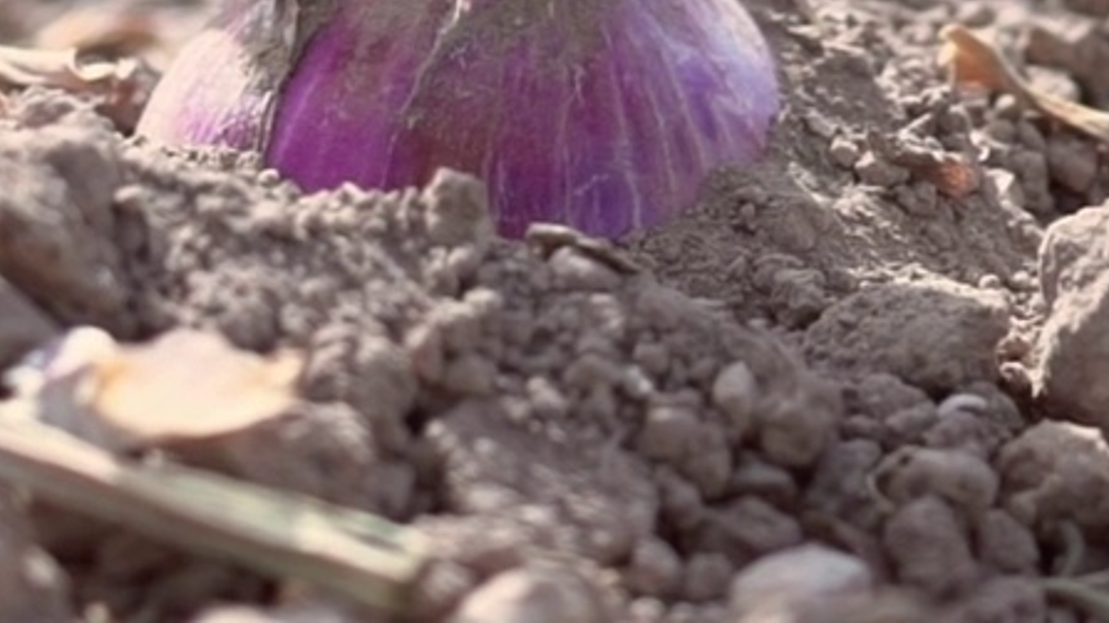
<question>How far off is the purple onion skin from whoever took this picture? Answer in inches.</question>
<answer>Looking through the camera, the purple onion skin is about 20.5 inches away.</answer>
